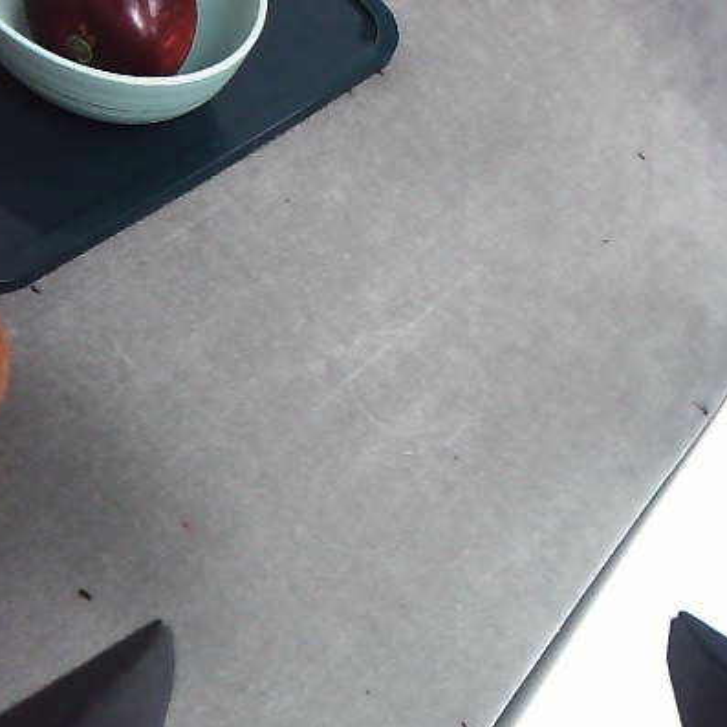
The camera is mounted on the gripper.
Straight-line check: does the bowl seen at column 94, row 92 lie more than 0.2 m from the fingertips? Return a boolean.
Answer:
true
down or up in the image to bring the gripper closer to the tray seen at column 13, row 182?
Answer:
up
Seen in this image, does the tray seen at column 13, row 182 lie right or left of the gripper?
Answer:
left
